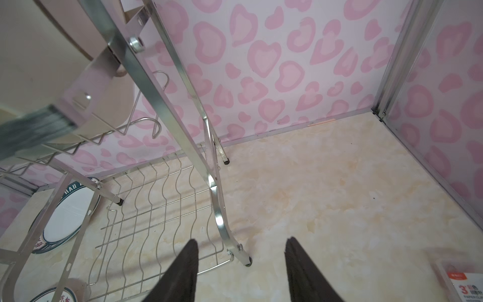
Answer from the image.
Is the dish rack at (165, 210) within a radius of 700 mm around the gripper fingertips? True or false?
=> True
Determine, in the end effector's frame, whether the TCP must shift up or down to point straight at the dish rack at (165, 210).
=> Down
